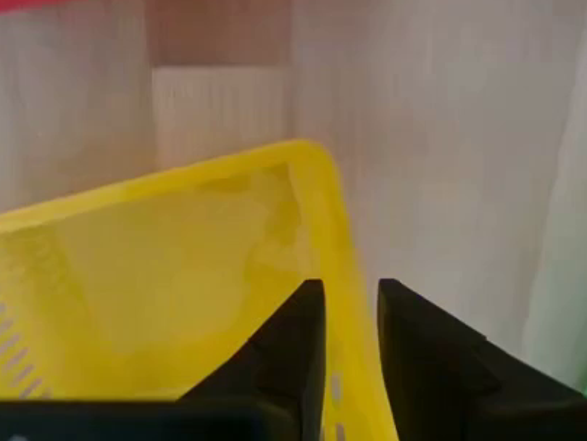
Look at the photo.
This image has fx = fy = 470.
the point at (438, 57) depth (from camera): 5.9 inches
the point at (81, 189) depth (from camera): 6.7 inches
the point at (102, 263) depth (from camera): 6.9 inches
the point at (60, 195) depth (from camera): 6.7 inches
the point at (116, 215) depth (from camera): 6.7 inches
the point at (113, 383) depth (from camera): 7.5 inches
